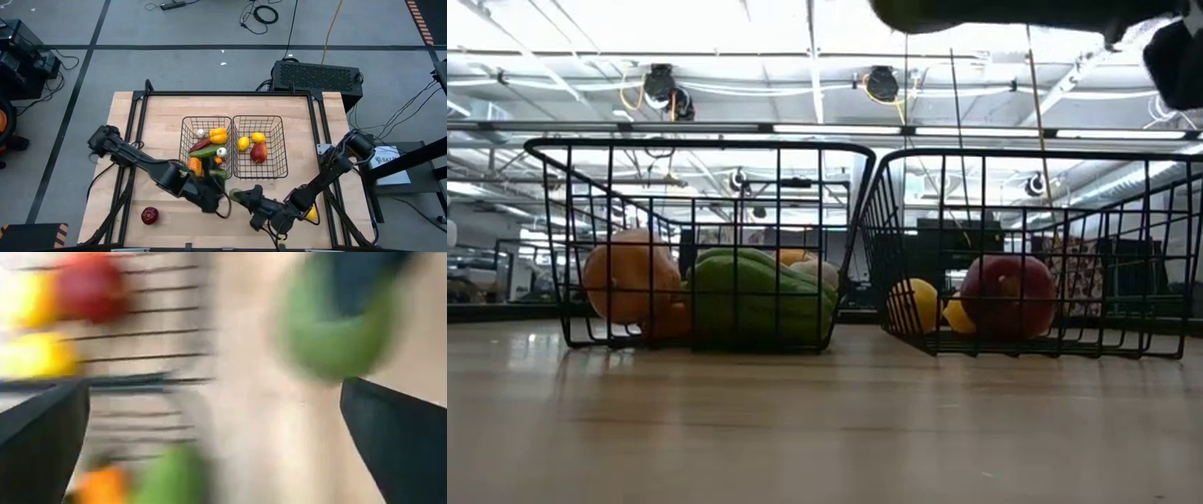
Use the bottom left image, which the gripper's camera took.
### what depth is the baskets located at 103,301 at
[centimeters] Leave out the unit.
33.9

### Which way is the baskets located at 103,301 from the gripper, left or right?
left

